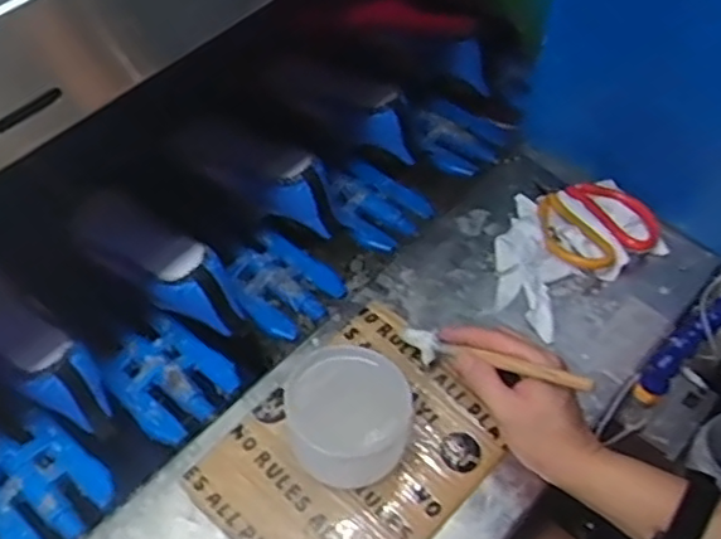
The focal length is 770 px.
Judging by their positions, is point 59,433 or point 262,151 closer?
point 59,433

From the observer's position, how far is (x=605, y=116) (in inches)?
34.23

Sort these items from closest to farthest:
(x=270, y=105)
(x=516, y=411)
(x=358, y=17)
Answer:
(x=516, y=411) < (x=270, y=105) < (x=358, y=17)

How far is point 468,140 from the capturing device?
3.011 feet

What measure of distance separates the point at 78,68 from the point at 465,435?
0.582 metres

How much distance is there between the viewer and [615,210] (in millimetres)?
780

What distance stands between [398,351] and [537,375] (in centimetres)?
13.9

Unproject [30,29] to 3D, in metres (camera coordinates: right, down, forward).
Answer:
(-0.353, -0.257, 0.821)

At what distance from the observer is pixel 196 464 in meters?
0.619

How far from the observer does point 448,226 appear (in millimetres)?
787

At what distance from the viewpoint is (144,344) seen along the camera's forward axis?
2.409 ft

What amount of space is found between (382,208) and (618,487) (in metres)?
0.391

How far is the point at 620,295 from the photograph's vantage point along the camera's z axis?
729 millimetres

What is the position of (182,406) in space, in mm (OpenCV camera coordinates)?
(-161, 124, 694)

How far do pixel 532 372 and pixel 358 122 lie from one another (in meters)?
0.384

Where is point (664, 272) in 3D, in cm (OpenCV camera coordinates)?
(29.6, 0.3, 74.6)

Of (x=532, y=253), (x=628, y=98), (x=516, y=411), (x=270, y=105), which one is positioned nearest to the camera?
(x=516, y=411)

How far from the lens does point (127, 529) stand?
0.593 metres

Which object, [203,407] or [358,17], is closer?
[203,407]

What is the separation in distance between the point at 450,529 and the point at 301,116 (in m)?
0.508

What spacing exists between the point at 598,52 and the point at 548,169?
0.127 m

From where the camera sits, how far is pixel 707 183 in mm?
893
